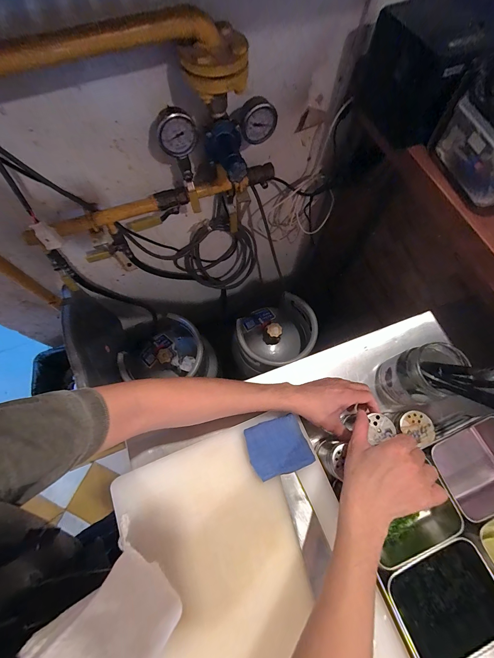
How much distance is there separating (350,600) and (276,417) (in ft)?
0.68

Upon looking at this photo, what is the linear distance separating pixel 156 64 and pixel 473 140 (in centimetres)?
48.2

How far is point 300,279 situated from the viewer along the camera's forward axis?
3.719 feet

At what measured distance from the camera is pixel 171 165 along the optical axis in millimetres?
539

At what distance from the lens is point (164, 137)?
1.414 feet

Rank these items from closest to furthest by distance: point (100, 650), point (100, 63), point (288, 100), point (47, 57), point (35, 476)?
point (100, 650)
point (35, 476)
point (47, 57)
point (100, 63)
point (288, 100)

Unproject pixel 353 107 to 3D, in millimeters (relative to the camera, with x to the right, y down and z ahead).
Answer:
(214, -444, 537)

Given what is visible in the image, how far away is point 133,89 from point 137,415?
506 mm

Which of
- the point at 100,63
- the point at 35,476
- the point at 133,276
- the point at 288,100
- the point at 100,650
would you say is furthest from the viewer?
the point at 133,276

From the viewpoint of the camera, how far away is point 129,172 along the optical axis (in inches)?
20.83

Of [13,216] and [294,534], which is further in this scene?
[13,216]

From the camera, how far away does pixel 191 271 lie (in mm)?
855

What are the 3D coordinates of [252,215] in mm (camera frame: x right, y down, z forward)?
(16, -332, 786)

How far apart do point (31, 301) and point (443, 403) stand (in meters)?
0.99

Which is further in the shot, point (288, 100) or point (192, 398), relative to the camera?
point (288, 100)

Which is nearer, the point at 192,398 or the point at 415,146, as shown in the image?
the point at 192,398

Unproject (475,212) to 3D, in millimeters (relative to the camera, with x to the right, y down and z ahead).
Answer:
(359, -183, 421)

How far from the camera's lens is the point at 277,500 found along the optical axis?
38.9 centimetres

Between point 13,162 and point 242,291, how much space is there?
84.5 cm

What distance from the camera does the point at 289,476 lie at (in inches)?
15.68

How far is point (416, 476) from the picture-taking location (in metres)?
0.29

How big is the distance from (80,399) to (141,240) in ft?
1.69

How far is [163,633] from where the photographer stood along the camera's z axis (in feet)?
0.75
